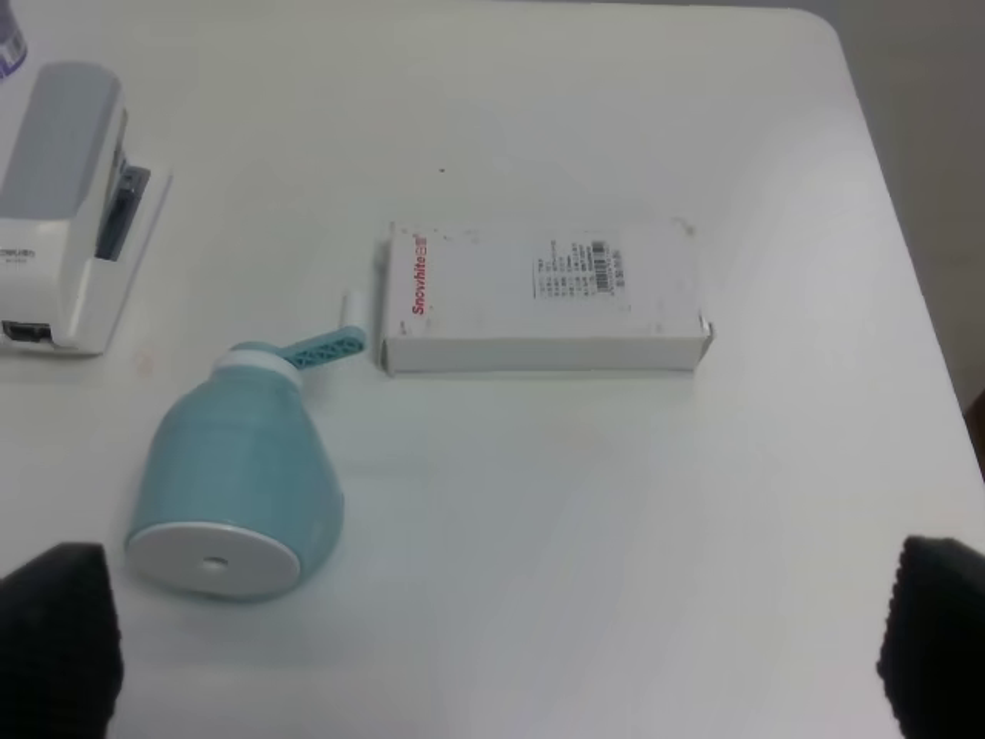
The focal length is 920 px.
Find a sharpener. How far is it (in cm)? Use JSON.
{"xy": [239, 485], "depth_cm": 31.7}
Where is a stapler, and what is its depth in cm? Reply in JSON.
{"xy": [62, 185], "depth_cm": 41.7}
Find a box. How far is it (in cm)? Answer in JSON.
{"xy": [547, 294], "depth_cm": 44.6}
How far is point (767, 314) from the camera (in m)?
0.476
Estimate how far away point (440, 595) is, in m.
0.385
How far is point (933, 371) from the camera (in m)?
0.455
